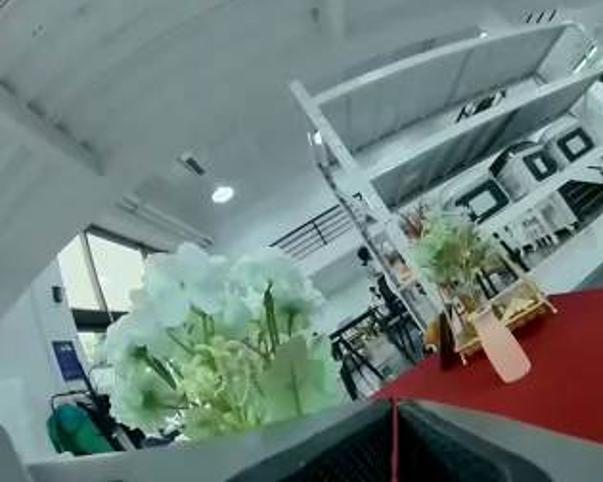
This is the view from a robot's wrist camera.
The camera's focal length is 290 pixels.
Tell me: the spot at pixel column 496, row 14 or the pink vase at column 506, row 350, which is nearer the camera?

The pink vase at column 506, row 350.

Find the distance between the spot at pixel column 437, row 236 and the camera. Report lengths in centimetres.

Maybe 46.2 centimetres.

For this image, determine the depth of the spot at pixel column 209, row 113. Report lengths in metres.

Its depth is about 2.079 metres.

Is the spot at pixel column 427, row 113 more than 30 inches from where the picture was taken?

Yes.

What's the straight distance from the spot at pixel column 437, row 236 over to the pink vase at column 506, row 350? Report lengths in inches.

Estimated: 9.1 inches.

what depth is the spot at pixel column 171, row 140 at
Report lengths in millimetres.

Roughly 2092 millimetres from the viewpoint.

